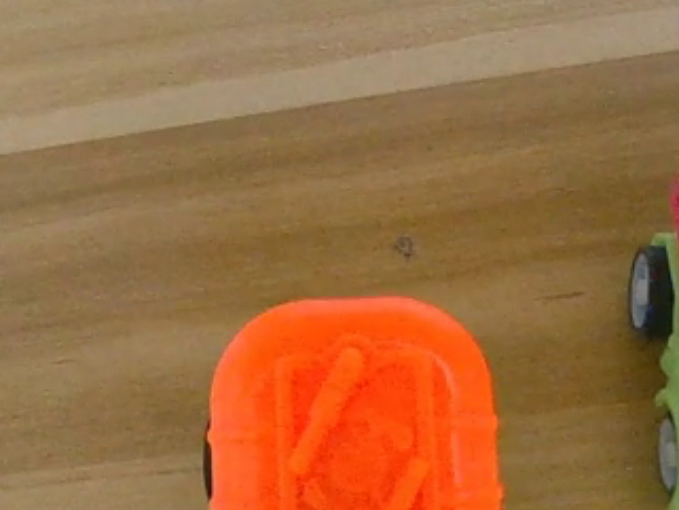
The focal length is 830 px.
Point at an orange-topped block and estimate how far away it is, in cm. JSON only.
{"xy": [352, 417], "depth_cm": 7.4}
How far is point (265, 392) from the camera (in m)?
0.075
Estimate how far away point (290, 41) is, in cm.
15.2
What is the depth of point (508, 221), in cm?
13.0
